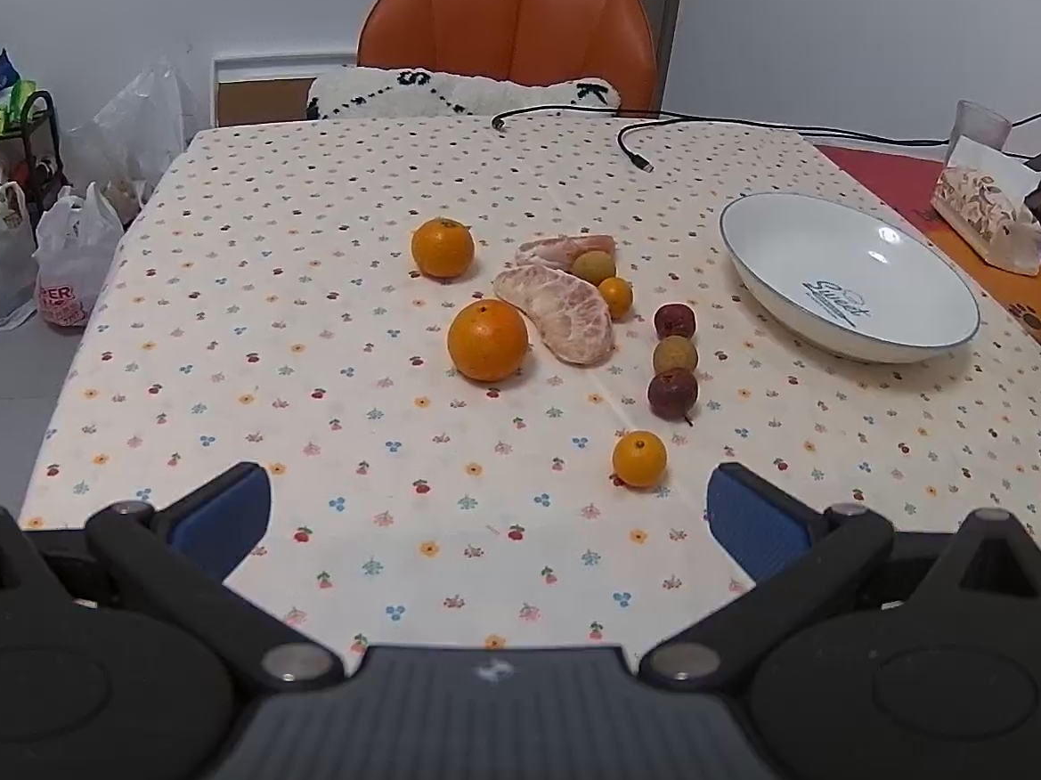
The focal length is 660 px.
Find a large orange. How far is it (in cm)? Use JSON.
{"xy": [487, 340], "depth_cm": 32.7}
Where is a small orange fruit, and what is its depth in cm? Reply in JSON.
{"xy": [443, 244], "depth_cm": 40.4}
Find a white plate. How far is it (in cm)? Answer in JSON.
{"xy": [843, 276], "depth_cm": 46.1}
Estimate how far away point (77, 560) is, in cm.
7.5
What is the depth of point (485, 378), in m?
0.34
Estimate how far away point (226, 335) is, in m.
0.35
